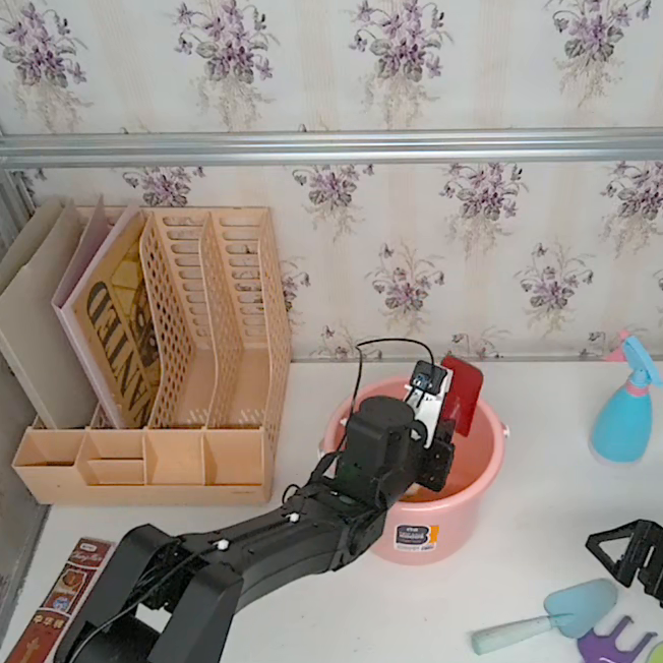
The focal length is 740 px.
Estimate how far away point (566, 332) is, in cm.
123.5
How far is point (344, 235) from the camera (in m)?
1.11
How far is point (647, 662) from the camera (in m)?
0.90
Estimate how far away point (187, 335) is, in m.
1.20
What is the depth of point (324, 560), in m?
0.67
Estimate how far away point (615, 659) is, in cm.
89.0
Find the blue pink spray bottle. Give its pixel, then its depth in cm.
(622, 434), 110.0 cm
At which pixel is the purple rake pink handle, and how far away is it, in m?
(596, 652), 0.910 m
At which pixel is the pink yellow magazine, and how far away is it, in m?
(105, 302), 0.943 m
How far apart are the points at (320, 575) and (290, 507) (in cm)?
6.8
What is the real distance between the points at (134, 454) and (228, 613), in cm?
58.8
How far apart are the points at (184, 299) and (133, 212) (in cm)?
18.1
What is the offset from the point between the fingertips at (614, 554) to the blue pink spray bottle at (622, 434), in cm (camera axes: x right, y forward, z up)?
8.8, 28.9, 13.0
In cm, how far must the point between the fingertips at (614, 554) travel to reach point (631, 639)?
16.9
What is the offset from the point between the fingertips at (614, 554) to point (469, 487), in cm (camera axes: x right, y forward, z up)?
-15.6, 3.8, 7.0
